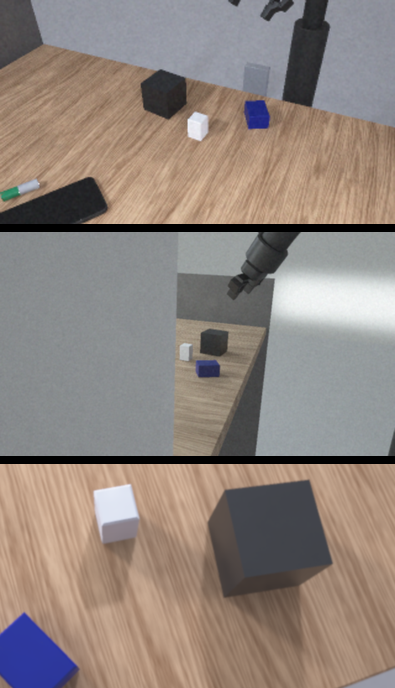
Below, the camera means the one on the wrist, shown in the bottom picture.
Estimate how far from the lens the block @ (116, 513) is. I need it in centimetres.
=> approximately 32.2 centimetres
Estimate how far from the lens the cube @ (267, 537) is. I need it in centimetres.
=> approximately 31.5 centimetres
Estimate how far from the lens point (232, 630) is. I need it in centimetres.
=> approximately 35.6 centimetres
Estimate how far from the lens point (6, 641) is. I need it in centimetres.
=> approximately 30.0 centimetres
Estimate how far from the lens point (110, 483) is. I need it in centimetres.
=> approximately 36.8 centimetres
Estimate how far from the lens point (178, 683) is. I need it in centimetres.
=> approximately 34.0 centimetres
